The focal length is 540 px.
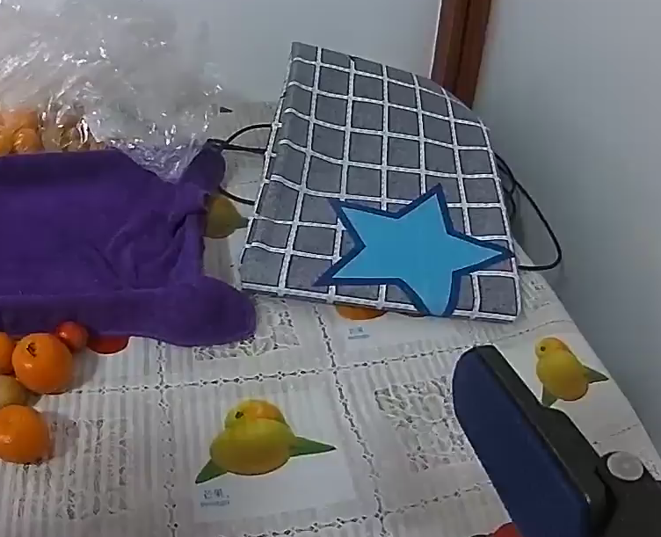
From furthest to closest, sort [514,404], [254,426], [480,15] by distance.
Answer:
[480,15]
[254,426]
[514,404]

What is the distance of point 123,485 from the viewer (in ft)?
0.98

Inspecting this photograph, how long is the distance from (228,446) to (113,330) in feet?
0.41

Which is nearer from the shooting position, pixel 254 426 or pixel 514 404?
pixel 514 404

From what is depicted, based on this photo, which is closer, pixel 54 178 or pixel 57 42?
pixel 54 178

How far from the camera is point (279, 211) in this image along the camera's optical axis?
488mm

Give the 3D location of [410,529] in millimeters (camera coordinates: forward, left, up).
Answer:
(307, -55, -161)

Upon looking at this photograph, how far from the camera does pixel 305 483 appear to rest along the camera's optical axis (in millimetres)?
321

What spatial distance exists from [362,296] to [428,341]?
6.4 cm

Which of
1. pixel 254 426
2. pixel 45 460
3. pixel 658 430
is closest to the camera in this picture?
pixel 45 460

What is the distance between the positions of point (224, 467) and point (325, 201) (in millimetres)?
268

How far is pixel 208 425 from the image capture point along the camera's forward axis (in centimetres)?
34.5

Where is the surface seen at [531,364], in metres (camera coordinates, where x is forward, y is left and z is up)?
(0.409, -0.161, -0.079)

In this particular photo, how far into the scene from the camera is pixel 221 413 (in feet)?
1.16

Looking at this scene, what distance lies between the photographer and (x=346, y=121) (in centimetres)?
55.3

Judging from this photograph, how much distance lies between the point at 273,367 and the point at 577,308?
380 millimetres

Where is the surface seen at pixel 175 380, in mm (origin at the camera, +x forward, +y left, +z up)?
(366, 106, -80)

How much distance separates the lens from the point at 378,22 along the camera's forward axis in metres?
0.69

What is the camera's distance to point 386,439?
0.35m

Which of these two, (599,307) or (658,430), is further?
(599,307)

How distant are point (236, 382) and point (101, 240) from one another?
189 mm

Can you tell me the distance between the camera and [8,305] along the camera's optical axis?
34.3 cm

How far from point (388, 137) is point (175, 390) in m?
0.34
